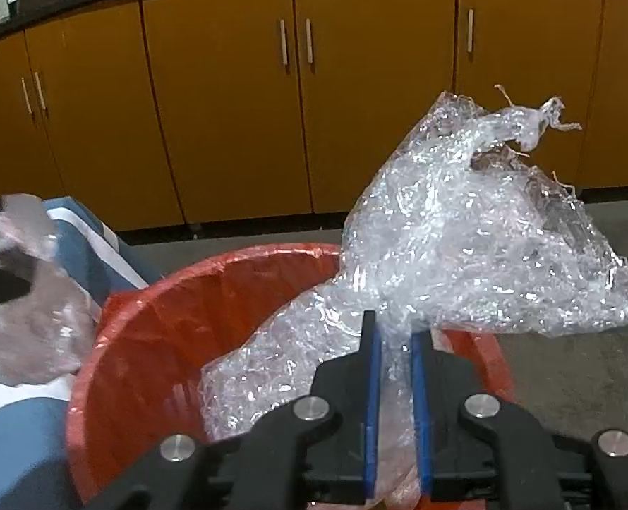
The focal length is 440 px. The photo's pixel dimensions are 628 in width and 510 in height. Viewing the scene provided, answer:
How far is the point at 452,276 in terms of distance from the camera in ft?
0.349

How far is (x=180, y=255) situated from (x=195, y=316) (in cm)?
94.1

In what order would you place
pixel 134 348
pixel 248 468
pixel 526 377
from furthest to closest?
pixel 526 377 > pixel 134 348 > pixel 248 468

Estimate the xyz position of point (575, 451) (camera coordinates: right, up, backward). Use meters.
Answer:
(0.047, -0.039, -0.065)

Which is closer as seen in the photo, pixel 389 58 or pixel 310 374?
pixel 310 374

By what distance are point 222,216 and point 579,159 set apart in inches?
41.70

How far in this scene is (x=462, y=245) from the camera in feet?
0.352

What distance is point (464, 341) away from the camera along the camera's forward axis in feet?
0.885

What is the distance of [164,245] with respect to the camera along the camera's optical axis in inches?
50.85

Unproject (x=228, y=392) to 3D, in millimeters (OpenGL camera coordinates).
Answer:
(-32, -50, -152)

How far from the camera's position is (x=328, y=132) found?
106.5cm

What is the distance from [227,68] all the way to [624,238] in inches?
46.90

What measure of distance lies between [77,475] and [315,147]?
0.984 m

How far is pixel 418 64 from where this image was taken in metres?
0.945

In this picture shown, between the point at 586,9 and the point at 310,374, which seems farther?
the point at 586,9

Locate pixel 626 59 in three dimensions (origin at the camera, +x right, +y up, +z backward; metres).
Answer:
(0.842, 0.534, -0.869)

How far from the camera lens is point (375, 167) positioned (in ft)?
3.681

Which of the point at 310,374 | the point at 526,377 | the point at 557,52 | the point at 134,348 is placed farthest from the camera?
the point at 557,52

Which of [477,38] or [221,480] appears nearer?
[221,480]

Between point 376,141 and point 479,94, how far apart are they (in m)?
0.294

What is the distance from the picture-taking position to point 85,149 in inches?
42.84

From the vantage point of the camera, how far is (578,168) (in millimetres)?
1093

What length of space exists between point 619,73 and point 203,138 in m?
1.156
